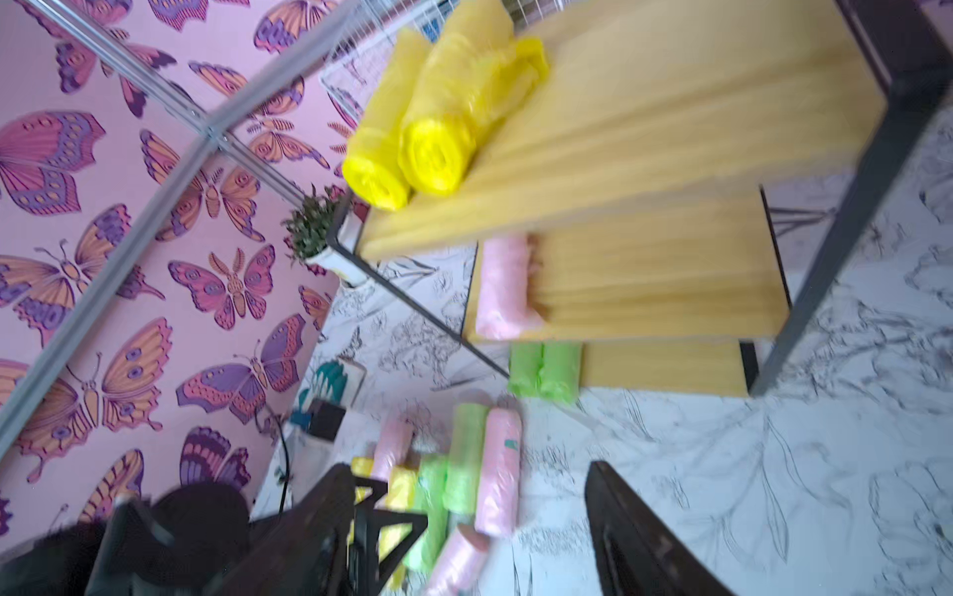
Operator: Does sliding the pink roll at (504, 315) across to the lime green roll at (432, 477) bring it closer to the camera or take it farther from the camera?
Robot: farther
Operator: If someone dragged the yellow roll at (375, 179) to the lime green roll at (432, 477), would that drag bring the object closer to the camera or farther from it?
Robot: farther
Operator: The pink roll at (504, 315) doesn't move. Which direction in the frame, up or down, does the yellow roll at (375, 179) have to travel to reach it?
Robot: down
